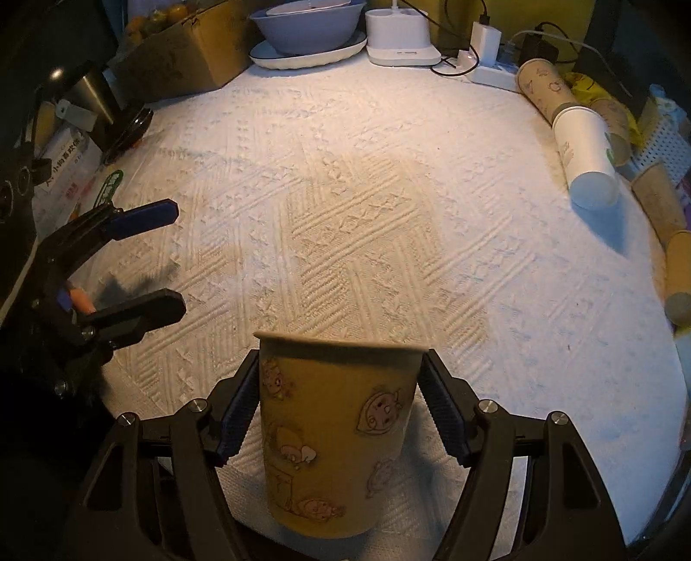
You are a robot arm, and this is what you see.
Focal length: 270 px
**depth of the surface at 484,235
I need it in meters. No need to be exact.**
0.16 meters.

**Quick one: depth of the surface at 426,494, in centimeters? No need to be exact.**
11 centimeters.

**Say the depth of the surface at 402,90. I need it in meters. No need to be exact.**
0.23 meters.

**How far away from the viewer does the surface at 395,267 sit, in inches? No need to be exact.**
6 inches.

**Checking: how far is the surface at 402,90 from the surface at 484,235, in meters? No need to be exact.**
0.20 meters.

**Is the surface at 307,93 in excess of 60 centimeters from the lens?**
No.

